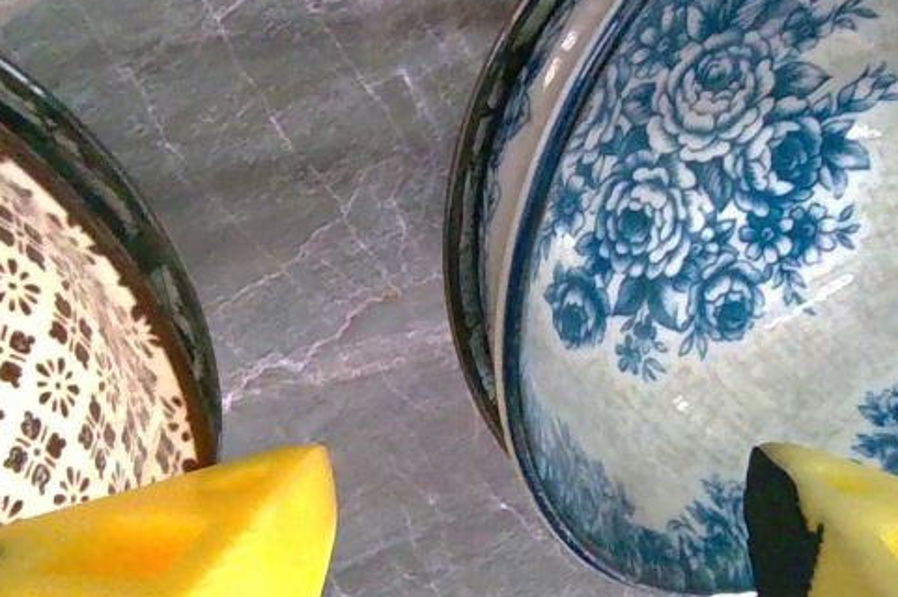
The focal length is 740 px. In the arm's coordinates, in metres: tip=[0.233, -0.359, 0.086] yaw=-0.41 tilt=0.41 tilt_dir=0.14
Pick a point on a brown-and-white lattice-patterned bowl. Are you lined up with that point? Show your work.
Brown-and-white lattice-patterned bowl: pixel (27, 327)
Going straight down, the gripper lands at: (418, 301)
Gap right in the picture ~ -0.067 m
Gap up in the picture ~ 0.013 m, after correcting for the viewing angle (in raw pixels, the point is below the landing spot)
Picture right, in the arm's axes = (cos(yaw), sin(yaw)) = (cos(-0.41), sin(-0.41)) = (0.917, -0.399)
Picture up, in the arm's axes = (-sin(yaw), cos(yaw)) = (0.399, 0.917)
Move = gap right * picture right + gap up * picture up = -0.067 * (0.917, -0.399) + 0.013 * (0.399, 0.917) = (-0.056, 0.039) m
Goal = tip + move = (0.233, -0.359) + (-0.056, 0.039) = (0.177, -0.320) m
Distance to move = sqrt((-0.056)**2 + 0.039**2) = 0.068 m
Lined up (within 0.02 m)? 0.068 >= 0.02, so no
